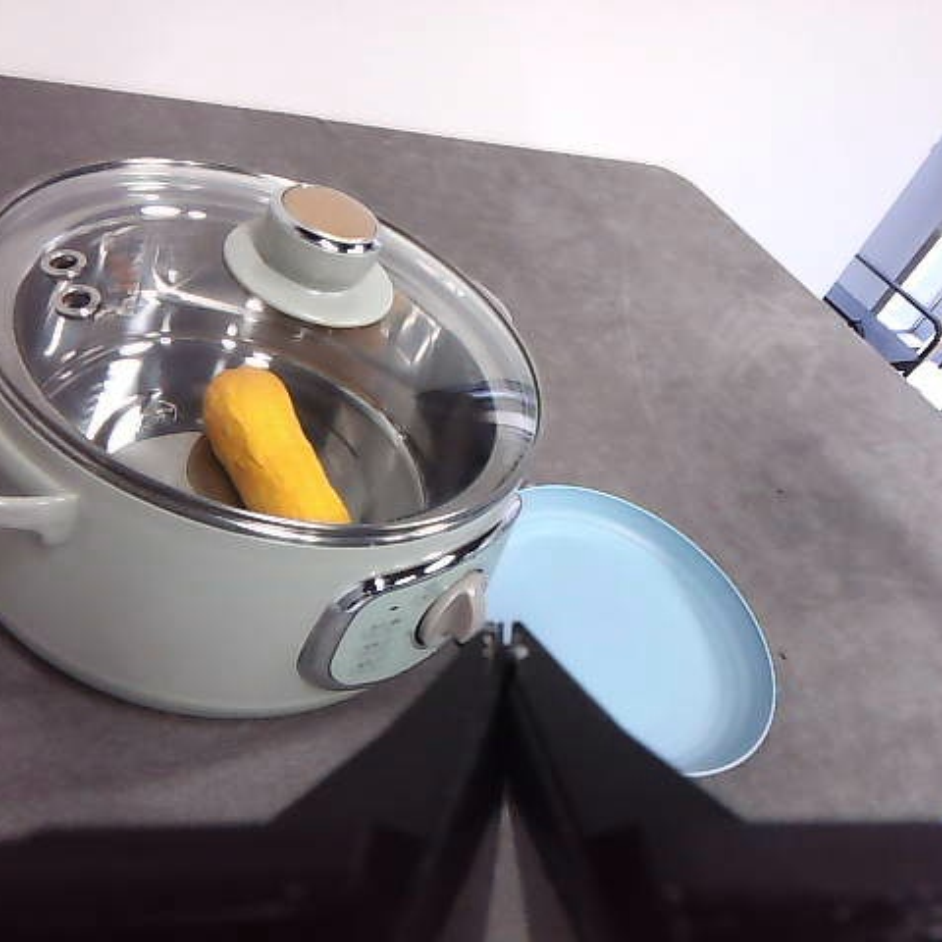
Which direction, right or left, would the lid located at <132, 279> travel in this view if relocated to the gripper's other side?
Answer: right
For the lid to stay on its side of the gripper but get farther away, must it move right or left in the camera's view?
Answer: left
Which half of the photo would a careless crop have to discard to lose the part of the light-blue plate located at <621, 597>, left or right?
Answer: right
